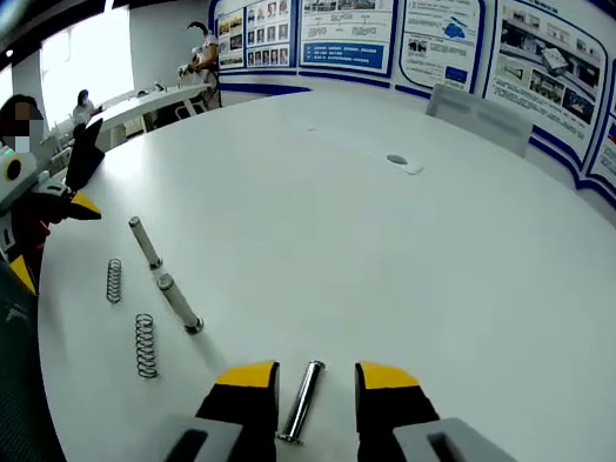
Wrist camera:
The photo places pixel (160, 373) at a depth of 14 cm.
In the depth comparison of pixel (314, 69) and pixel (310, 269), the closer one is pixel (310, 269).
Of pixel (466, 303) and pixel (441, 129), the one with the larger depth is pixel (441, 129).
From where the picture was taken, pixel (246, 220) is about 27 cm away.
